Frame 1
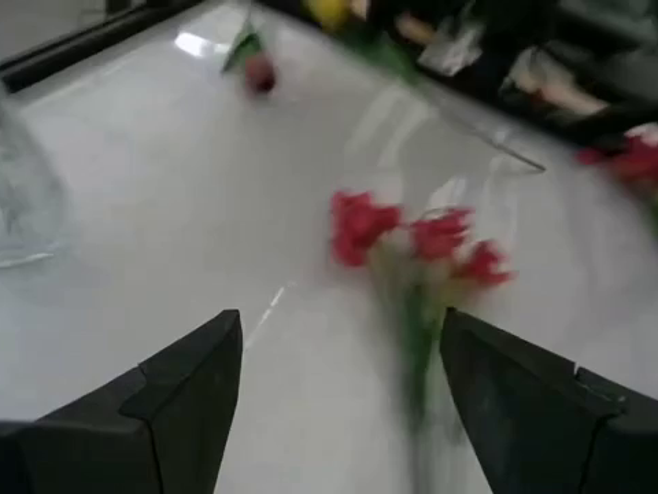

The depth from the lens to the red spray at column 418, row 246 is 34 cm.
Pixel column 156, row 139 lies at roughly 37 cm from the camera.
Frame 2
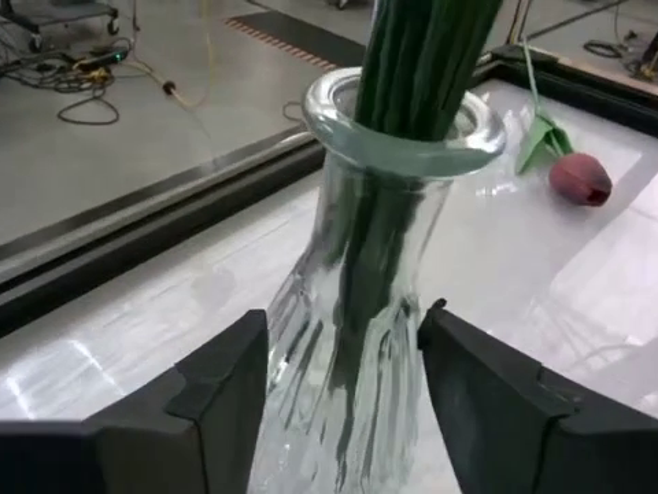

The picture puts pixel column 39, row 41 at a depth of 252 cm.
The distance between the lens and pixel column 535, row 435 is 6 cm.
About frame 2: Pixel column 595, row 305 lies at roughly 26 cm from the camera.
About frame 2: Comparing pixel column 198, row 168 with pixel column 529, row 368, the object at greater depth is pixel column 198, row 168.
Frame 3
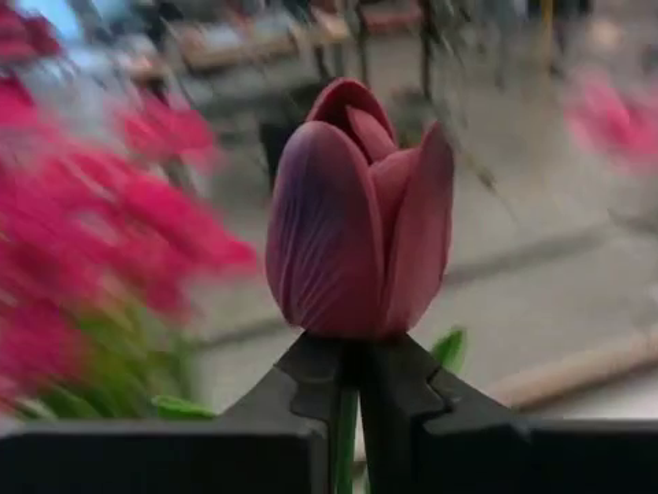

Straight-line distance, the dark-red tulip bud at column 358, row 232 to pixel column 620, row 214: 260 cm.
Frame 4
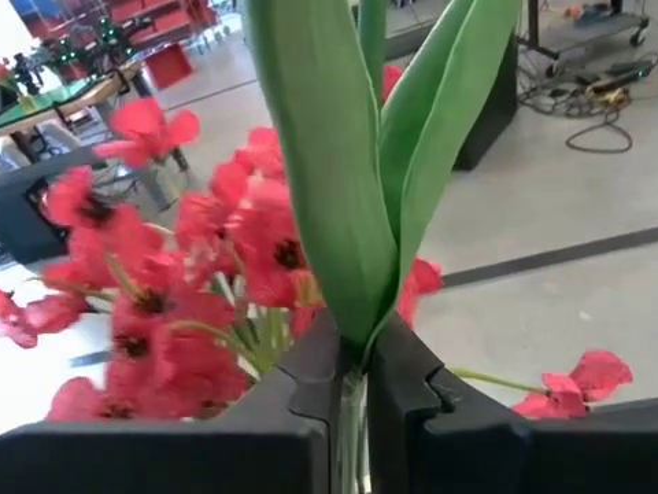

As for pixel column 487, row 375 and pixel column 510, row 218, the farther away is pixel column 510, row 218.
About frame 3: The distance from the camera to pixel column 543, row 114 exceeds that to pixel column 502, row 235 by 111 cm.
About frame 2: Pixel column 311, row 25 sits 333 cm from the camera.
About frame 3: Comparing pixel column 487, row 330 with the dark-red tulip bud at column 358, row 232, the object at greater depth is pixel column 487, row 330.
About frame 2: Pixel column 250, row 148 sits 202 cm from the camera.
